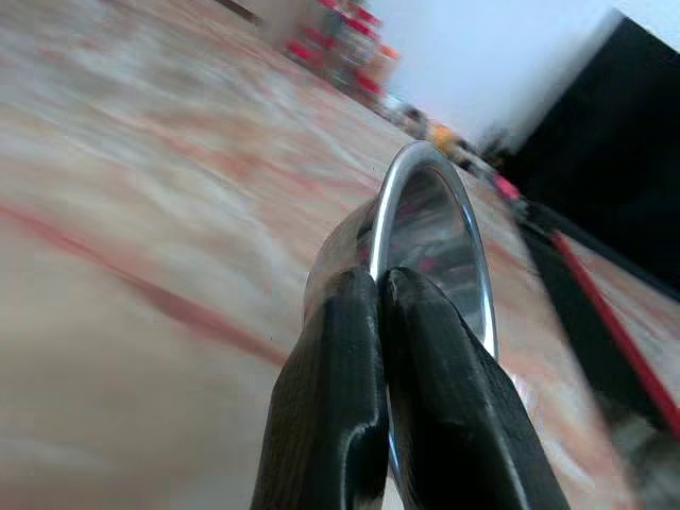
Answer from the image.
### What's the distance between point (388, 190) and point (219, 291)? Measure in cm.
Approximately 15.7 centimeters.

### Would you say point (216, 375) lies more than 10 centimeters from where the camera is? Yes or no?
Yes.

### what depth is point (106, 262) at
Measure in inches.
Approximately 8.5 inches.

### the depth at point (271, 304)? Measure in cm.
Approximately 25.6 centimeters.

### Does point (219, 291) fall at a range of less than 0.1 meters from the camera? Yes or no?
No.

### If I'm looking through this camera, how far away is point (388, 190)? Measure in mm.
Approximately 113 millimeters.

